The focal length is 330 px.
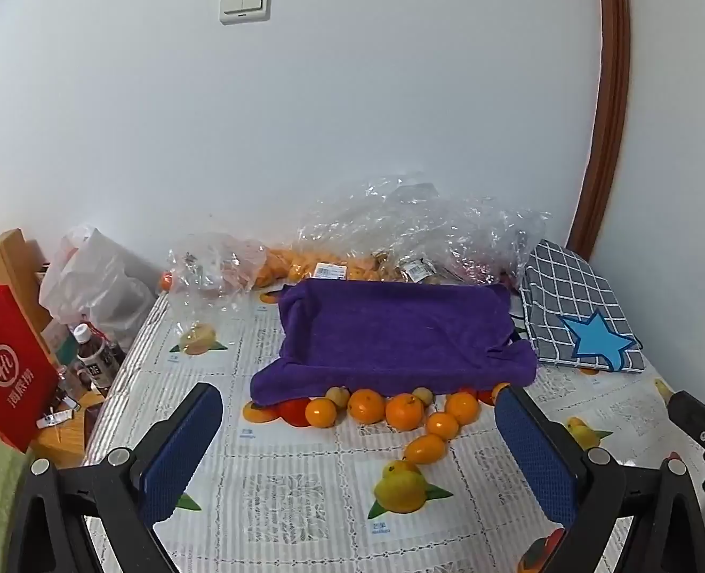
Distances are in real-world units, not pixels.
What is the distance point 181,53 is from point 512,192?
29.78 inches

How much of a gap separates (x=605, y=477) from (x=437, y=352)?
411 mm

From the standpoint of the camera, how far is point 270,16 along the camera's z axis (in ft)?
1.395

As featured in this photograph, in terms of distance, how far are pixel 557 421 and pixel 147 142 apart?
837 millimetres

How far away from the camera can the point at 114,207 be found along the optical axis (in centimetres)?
57.2

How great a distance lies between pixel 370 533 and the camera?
0.775 feet

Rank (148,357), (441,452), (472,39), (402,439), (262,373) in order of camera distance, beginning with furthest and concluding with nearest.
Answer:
(472,39) → (148,357) → (262,373) → (402,439) → (441,452)

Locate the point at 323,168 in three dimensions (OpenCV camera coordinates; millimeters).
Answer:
(-56, -227, 602)

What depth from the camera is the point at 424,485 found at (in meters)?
0.280

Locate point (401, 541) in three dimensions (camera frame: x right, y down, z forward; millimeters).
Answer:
(43, 230, 228)

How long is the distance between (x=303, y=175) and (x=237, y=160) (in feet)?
0.438

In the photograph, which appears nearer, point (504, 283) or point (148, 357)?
point (148, 357)

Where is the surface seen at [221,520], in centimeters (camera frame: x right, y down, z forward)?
(-12.5, 21.9, 23.3)

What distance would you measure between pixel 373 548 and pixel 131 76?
81.0cm

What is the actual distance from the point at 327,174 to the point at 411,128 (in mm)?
188

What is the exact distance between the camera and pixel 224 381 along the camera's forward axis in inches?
15.24

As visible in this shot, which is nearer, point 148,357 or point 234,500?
point 234,500

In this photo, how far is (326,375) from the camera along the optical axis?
37.2cm

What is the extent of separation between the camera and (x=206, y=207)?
2.001ft

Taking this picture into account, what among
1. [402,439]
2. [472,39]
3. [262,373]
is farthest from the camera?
[472,39]

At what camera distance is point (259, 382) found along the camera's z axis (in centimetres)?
36.5

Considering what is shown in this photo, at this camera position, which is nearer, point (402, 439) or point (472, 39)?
point (402, 439)

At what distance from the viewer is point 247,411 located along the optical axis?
1.147ft
